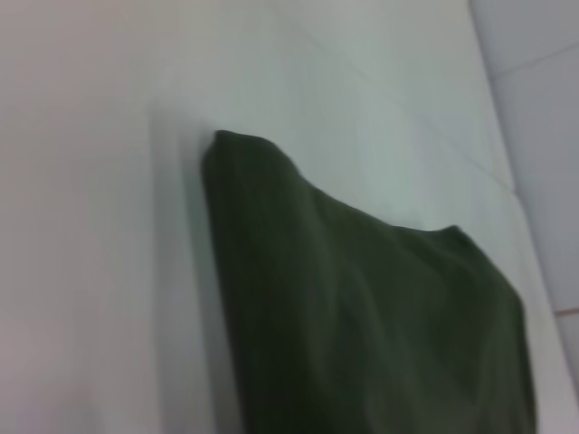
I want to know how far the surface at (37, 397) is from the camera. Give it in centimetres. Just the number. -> 17
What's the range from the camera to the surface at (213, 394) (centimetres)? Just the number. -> 22
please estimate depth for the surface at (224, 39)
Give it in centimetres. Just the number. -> 31
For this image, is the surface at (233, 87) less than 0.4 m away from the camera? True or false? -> True
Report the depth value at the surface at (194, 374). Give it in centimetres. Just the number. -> 22
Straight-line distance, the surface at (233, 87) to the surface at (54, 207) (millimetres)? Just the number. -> 139
